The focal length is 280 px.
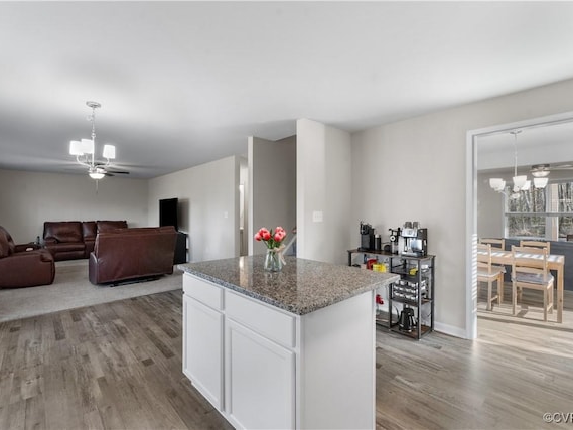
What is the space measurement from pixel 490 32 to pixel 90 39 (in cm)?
256

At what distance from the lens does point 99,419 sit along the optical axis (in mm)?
1722

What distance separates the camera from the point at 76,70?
222cm

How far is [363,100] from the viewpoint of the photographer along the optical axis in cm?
281

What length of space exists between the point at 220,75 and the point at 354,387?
94.7 inches

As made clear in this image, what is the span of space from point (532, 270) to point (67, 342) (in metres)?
5.32

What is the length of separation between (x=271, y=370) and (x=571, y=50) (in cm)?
286

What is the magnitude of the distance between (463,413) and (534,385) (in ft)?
2.50

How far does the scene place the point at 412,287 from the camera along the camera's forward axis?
2968 mm

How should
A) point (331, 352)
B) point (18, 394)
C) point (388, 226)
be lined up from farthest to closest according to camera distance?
point (388, 226), point (18, 394), point (331, 352)

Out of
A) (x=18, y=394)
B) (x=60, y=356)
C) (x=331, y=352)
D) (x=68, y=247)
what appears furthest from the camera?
(x=68, y=247)

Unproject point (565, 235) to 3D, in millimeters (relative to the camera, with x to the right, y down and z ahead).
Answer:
(5578, 402, 5634)

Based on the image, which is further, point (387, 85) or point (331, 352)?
point (387, 85)

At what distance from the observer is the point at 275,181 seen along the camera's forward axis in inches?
177

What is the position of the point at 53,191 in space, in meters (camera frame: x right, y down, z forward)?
(-6.71, -0.67, 7.99)

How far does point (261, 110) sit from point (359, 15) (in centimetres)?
164

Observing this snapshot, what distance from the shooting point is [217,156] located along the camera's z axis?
224 inches

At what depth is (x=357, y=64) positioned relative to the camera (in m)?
2.15

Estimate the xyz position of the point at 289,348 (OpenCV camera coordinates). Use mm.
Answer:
(14, 612, 1276)

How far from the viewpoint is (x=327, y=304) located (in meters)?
1.28

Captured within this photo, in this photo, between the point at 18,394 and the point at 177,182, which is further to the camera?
the point at 177,182

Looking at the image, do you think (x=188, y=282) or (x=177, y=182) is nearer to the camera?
(x=188, y=282)

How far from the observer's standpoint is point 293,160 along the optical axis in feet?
15.7
